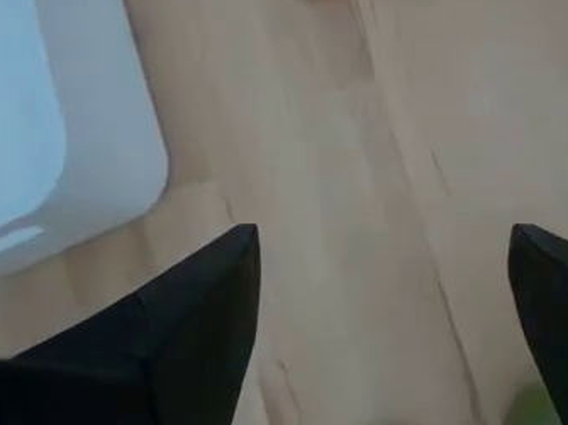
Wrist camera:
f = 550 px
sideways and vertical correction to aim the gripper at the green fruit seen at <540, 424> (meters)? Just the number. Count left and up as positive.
[-0.058, -0.098]
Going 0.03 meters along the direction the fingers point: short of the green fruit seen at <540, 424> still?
yes
